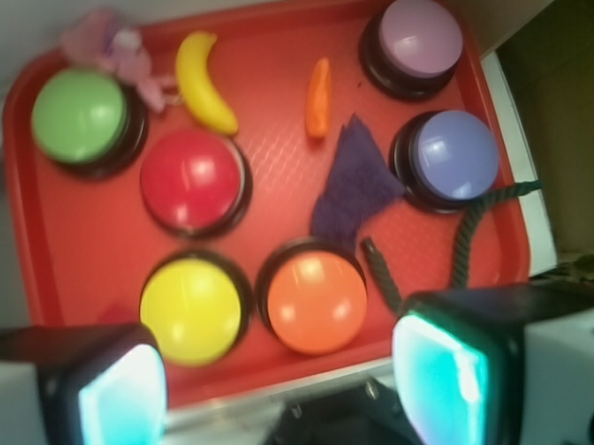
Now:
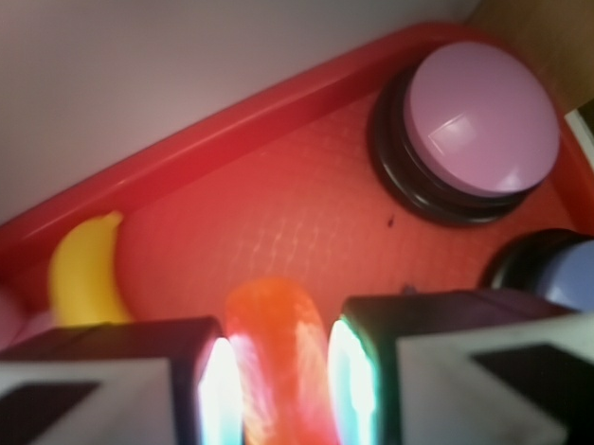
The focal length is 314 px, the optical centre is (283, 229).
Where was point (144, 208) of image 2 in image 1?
[228, 40]
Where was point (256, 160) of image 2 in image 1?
[295, 33]
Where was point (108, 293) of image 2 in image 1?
[203, 69]
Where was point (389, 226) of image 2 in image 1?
[358, 87]
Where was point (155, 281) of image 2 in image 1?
[224, 78]
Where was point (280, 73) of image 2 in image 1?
out of view
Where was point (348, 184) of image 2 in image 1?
[342, 59]
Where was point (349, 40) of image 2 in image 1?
out of view
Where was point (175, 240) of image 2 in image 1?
[241, 60]
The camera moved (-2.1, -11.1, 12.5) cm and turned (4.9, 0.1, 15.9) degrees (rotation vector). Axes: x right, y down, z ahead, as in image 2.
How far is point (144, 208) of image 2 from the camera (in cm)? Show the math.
Same point in image 1: (228, 40)
Lens distortion: too large to triangulate
Estimated depth ≈ 15.0 cm
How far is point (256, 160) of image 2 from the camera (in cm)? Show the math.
Same point in image 1: (295, 33)
Lens distortion: too large to triangulate
Estimated depth ≈ 15.5 cm
